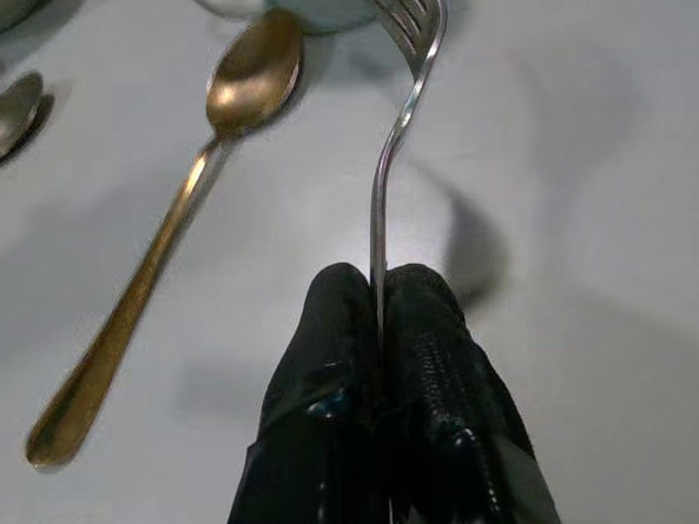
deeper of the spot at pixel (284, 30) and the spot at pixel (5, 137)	the spot at pixel (5, 137)
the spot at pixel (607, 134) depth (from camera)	14.1 cm
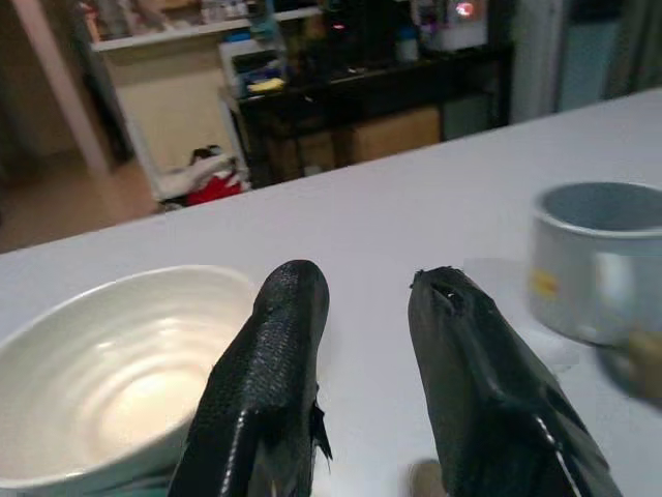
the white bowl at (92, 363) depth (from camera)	27.8 cm
